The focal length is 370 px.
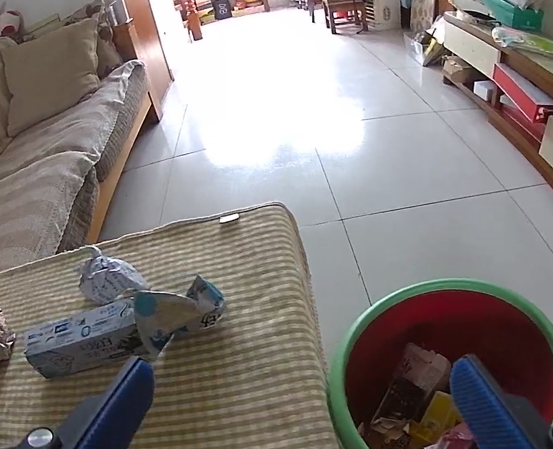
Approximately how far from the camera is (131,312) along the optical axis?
0.334 metres

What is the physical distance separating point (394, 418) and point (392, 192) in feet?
2.920

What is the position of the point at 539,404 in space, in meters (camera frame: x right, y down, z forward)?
(0.279, 0.187, 0.280)

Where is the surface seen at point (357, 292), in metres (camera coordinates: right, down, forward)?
(0.203, 0.169, 0.894)

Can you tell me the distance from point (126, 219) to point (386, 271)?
3.047 ft

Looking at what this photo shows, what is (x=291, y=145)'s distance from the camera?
144.8 cm

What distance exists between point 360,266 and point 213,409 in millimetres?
713

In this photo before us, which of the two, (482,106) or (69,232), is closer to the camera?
(69,232)

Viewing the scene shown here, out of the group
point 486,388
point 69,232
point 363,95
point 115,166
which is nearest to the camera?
point 486,388

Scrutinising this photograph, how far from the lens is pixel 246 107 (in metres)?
1.791

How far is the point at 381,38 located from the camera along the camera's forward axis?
245.5cm

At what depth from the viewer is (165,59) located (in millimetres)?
2256

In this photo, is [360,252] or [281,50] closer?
[360,252]

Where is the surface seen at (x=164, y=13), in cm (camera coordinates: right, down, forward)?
(-86.0, -159.4, 233.4)

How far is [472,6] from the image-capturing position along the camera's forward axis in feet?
4.271

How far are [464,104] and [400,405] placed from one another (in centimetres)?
159.6

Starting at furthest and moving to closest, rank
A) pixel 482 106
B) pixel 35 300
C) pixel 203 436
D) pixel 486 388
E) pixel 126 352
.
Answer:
pixel 482 106 > pixel 35 300 > pixel 126 352 > pixel 203 436 > pixel 486 388

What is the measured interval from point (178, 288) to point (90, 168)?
727 millimetres

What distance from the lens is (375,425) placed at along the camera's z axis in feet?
1.146

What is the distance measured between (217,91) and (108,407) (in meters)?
2.166

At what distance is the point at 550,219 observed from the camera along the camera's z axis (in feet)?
3.077

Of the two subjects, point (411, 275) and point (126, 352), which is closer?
point (126, 352)

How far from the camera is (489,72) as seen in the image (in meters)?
1.247
